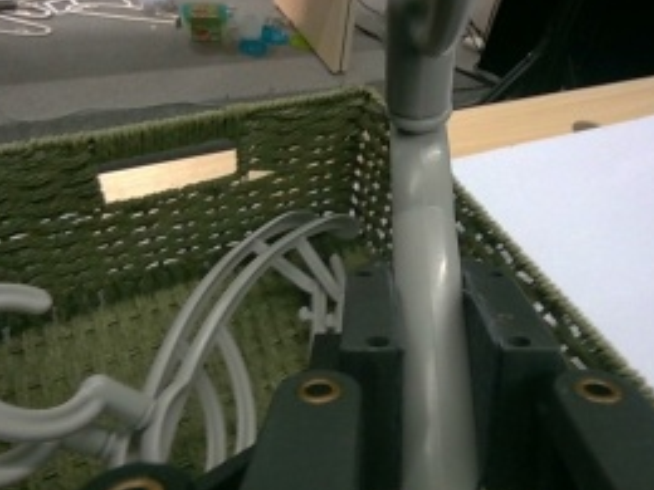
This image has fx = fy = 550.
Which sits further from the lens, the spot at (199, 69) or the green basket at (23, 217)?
the spot at (199, 69)
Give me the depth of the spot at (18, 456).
19.1 cm
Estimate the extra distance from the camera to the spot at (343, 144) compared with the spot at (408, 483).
30.2 cm
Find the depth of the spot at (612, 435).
5.8 cm
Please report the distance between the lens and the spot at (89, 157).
30.5 cm
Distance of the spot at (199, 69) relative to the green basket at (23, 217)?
167.5 cm
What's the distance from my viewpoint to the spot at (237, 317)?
36.5 cm
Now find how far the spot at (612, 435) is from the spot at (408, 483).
3.3 cm
